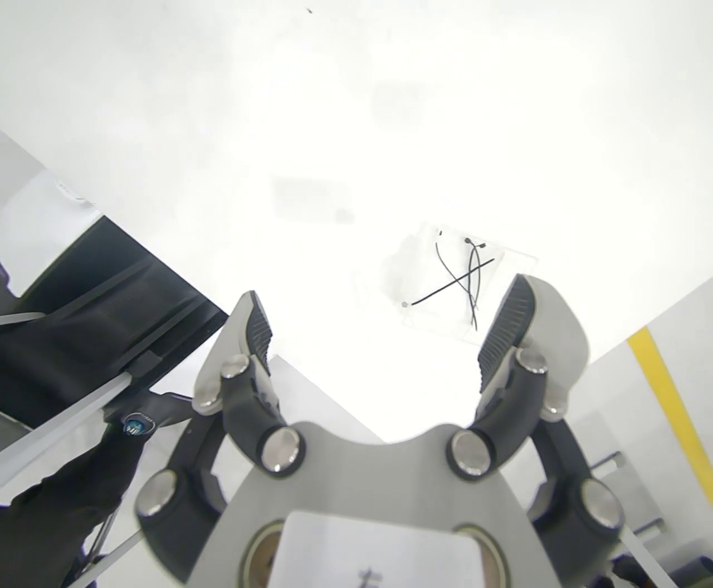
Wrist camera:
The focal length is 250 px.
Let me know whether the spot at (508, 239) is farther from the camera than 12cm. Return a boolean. true
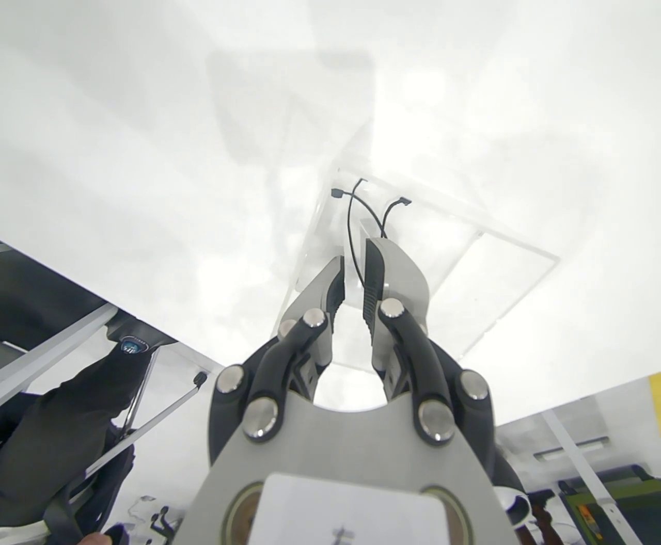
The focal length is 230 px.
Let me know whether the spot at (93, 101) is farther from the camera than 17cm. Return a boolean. false
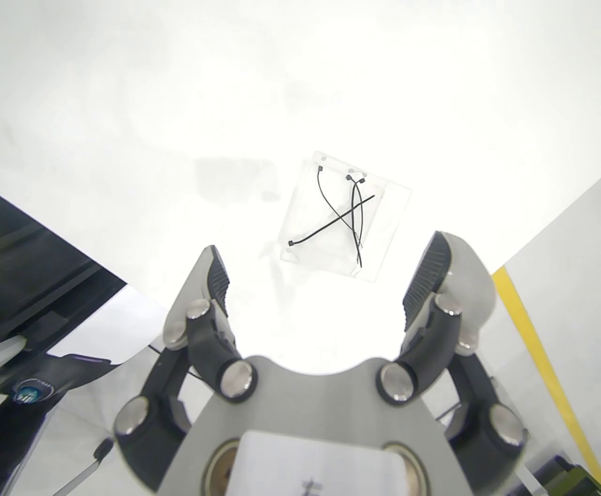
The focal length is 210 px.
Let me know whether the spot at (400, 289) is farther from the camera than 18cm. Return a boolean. true
